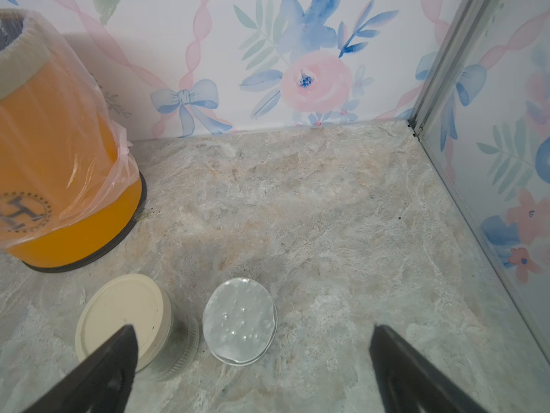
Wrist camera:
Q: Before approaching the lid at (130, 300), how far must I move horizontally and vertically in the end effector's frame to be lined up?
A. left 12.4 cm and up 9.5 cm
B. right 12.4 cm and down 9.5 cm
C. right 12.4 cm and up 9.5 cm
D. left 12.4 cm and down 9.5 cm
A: D. left 12.4 cm and down 9.5 cm
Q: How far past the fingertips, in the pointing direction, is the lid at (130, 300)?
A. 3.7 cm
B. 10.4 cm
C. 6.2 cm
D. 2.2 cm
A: B. 10.4 cm
